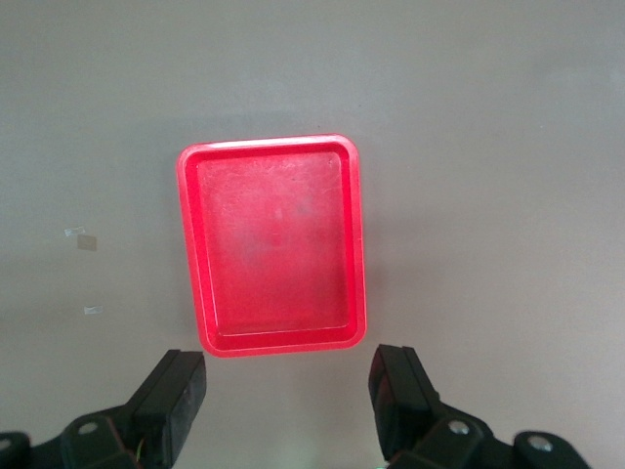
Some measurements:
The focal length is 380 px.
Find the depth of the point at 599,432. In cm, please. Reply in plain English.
67.7 centimeters or so.
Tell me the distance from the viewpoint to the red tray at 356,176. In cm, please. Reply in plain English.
55.4 centimeters, roughly.
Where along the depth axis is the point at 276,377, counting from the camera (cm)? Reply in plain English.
It's roughly 64.2 centimeters from the lens.
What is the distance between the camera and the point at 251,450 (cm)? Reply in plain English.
The depth is 66.8 centimeters.
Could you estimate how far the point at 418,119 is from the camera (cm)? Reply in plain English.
Roughly 56.6 centimeters.
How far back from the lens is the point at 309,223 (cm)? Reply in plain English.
It's roughly 59.2 centimeters from the lens.
